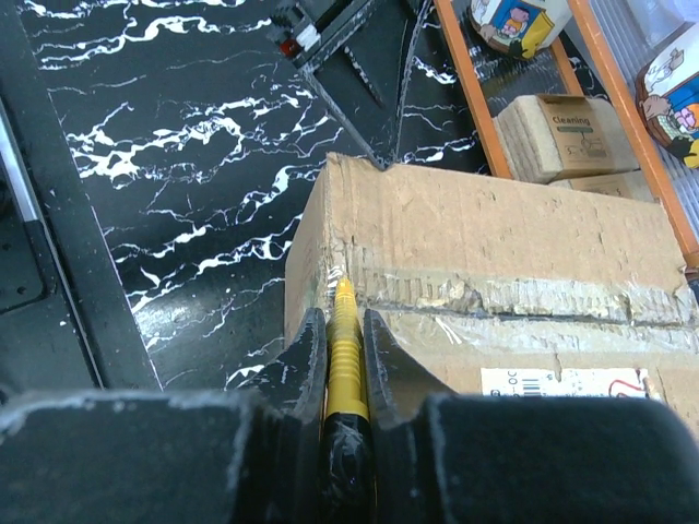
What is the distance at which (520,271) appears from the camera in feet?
0.843

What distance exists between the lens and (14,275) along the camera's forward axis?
0.346m

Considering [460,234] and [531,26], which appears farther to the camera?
[531,26]

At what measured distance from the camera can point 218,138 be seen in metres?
0.442

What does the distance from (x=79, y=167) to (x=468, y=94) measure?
438mm

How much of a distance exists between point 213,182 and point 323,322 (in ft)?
1.108

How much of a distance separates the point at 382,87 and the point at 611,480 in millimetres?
223

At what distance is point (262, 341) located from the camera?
0.389 m

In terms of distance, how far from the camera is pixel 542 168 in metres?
0.457

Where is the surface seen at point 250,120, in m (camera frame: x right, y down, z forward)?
(-0.111, -0.157, 0.458)

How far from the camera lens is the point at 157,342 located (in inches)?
14.37

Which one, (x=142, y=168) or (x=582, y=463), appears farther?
(x=142, y=168)

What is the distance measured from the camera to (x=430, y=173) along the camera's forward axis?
26.6 centimetres

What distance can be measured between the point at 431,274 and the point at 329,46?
127 millimetres

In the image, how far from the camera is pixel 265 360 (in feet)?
1.263

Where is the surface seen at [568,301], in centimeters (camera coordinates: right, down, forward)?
(13.0, 2.1, 25.9)

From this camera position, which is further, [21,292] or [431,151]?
[431,151]
